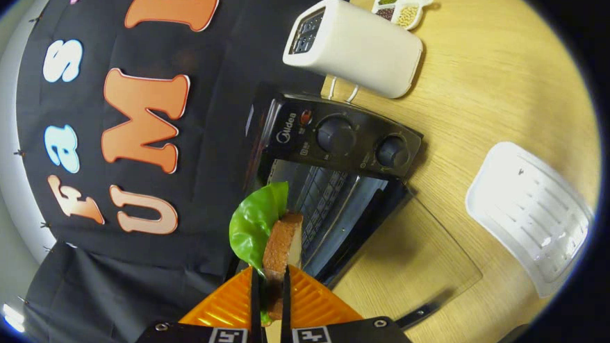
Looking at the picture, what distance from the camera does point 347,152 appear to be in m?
0.196

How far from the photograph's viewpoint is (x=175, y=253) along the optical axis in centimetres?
87.1

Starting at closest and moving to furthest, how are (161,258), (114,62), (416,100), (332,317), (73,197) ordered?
(332,317) < (416,100) < (114,62) < (73,197) < (161,258)

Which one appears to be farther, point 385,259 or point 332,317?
point 385,259

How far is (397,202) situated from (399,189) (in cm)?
1.9

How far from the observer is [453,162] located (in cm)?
22.1

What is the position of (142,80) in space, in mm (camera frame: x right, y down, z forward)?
(-439, -302, 465)

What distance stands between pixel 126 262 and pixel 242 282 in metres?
1.232

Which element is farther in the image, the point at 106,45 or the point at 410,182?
the point at 106,45

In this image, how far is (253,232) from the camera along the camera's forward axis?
0.134 metres

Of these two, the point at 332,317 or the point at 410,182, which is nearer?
the point at 332,317

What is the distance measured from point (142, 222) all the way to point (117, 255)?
1.308 feet

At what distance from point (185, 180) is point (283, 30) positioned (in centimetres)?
61.1

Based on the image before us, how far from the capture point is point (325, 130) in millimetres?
181

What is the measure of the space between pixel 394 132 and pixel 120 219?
1.019 m

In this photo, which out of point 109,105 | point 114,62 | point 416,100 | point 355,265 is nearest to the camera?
point 416,100

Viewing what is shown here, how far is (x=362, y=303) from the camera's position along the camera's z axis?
0.295 m

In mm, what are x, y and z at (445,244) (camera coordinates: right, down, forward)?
(163, 91, 209)

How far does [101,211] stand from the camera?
0.653 meters

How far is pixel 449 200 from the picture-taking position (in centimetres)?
21.9

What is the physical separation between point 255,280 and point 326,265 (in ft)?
0.850

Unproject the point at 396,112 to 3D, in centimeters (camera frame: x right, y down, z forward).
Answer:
(14.0, -10.1, 31.3)

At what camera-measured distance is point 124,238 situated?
2.468 feet
